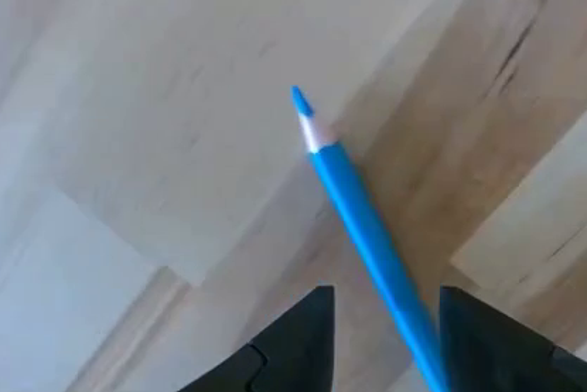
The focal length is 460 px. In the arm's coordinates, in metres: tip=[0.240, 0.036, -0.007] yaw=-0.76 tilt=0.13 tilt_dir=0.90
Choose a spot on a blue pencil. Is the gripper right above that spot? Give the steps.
Blue pencil: pixel (335, 169)
Spot straight below the gripper: (393, 302)
Offset right in the picture ~ -0.014 m
Offset up in the picture ~ 0.034 m
Picture right, in the arm's axes = (cos(yaw), sin(yaw)) = (cos(-0.76), sin(-0.76)) = (0.725, -0.689)
Picture up, in the arm's axes = (-sin(yaw), cos(yaw)) = (0.689, 0.725)
Move = offset right * picture right + offset up * picture up = -0.014 * (0.725, -0.689) + 0.034 * (0.689, 0.725) = (0.013, 0.034) m
New position = tip + move = (0.240, 0.036) + (0.013, 0.034) = (0.253, 0.070) m
Distance to move = sqrt(0.013**2 + 0.034**2) = 0.036 m
Lined up (within 0.02 m)? 0.036 >= 0.02, so no
